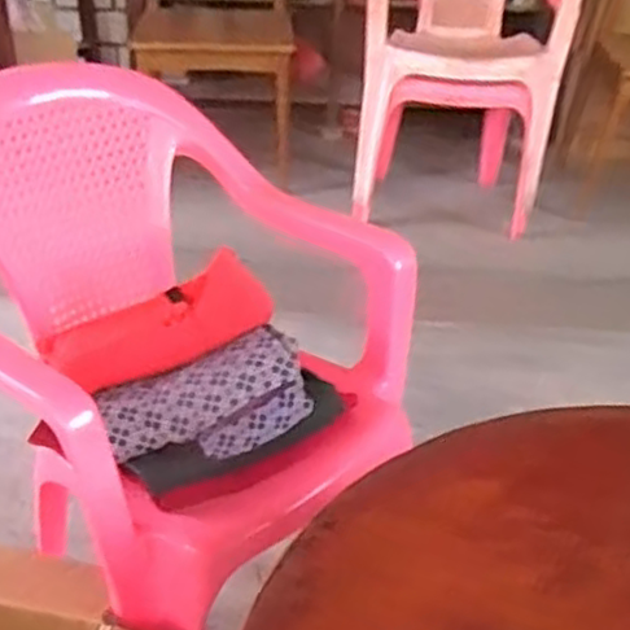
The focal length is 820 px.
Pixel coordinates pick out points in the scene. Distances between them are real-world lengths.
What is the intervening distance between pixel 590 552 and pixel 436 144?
1.933 metres

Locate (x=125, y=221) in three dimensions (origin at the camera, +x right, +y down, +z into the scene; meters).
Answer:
(-0.248, -0.115, 1.109)

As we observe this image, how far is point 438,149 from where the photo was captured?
248.3 cm

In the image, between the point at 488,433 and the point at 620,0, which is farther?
the point at 620,0

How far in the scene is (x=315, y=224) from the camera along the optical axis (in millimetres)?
1101

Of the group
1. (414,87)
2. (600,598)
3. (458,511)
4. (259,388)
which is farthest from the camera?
(414,87)

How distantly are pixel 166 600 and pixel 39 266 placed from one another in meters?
0.453

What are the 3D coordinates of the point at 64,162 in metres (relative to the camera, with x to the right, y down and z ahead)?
(-0.308, -0.178, 1.054)

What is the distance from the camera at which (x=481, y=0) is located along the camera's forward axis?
7.452 feet

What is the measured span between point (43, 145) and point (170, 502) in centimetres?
45.9

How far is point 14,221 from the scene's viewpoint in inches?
39.52

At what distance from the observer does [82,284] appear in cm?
107.8

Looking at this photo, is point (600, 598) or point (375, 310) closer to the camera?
point (600, 598)

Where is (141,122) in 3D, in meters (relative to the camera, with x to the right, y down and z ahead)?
(-0.221, -0.232, 1.103)

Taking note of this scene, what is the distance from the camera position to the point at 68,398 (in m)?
0.776

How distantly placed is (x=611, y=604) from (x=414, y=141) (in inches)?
78.50

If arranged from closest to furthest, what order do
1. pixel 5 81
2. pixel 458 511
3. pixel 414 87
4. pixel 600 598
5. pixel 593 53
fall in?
pixel 600 598
pixel 458 511
pixel 5 81
pixel 414 87
pixel 593 53

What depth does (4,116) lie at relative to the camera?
0.995 m

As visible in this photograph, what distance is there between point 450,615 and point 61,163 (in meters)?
0.732

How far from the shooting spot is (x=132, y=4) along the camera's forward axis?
94.28 inches

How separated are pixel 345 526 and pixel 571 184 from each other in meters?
2.122

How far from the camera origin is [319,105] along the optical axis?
8.952ft

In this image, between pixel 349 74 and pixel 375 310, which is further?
pixel 349 74
